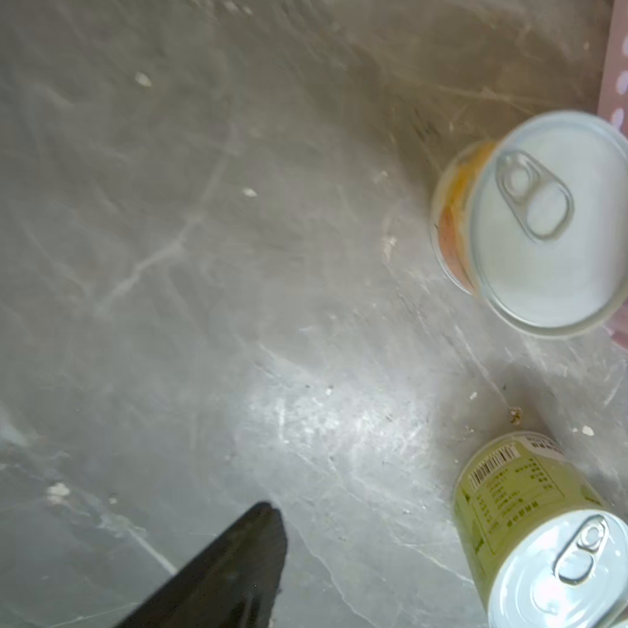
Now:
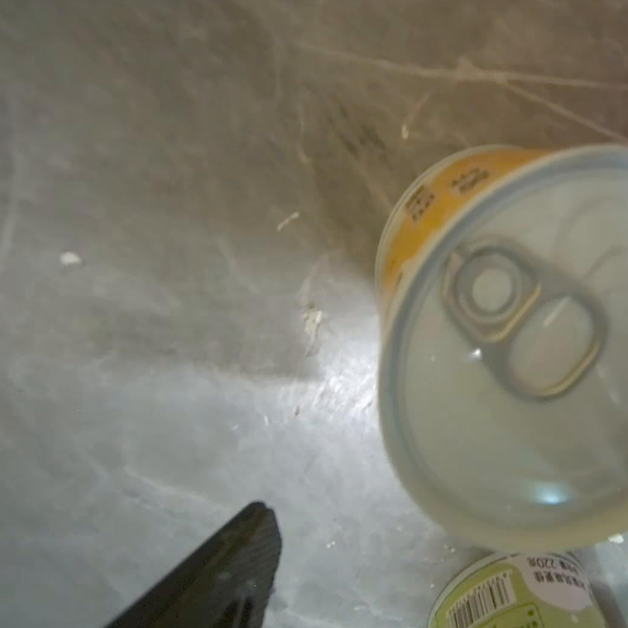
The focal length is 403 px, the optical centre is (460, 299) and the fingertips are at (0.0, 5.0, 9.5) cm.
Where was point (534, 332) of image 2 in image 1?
[538, 203]
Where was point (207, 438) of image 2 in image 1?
[315, 325]
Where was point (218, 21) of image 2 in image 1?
[353, 59]
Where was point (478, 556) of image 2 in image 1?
[490, 437]
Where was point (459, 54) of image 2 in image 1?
[483, 84]
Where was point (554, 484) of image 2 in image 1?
[549, 295]
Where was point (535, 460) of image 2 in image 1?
[538, 277]
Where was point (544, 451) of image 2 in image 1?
[543, 271]
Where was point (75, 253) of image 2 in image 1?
[254, 189]
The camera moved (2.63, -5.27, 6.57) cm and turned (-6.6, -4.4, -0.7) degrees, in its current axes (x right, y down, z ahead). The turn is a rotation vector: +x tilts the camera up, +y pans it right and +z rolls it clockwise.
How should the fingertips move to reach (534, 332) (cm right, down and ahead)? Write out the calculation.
In image 1: (538, 203)
Lens distortion: small, but non-square pixels can throw off triangulation
Depth by eye: about 7.1 cm
Right of the camera = (x - centre x) * depth / focal length = (534 - 460) * 7.1 / 403 = 1.3 cm
Down from the camera = (y - centre y) * depth / focal length = (332 - 299) * 7.1 / 403 = 0.6 cm
From the fingertips = (right, down, depth) - fingertips = (1.3, 0.6, 7.1) - (0.0, 5.0, 9.5) = (1.3, -4.4, -2.4) cm
Is that point where the fingertips would close? no
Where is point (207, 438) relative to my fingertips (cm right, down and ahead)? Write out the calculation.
In image 1: (315, 325)
Lens distortion: small
Corrected for the turn = (315, 325) rotated by (6.6, 4.4, 0.7) degrees = (349, 277)
Disparity in y = 277 - 438 = -161 px
Pixels from centre = 277 - 299 = -22 px
Depth = (focal length * move down - pixels from centre * move ahead) / disparity = (403 * (-5.27) - (-22) * 6.57) / (-161) = (-2123.81 - (-144.54)) / (-161) = -1979.27 / (-161) = 12.3 cm
Right of the camera: about -7.7 cm
Down from the camera: about 4.0 cm
From the fingertips = (right, down, depth) - fingertips = (-7.7, 4.0, 12.3) - (0.0, 5.0, 9.5) = (-7.7, -1.0, 2.8) cm
Is that point where the fingertips would close? no
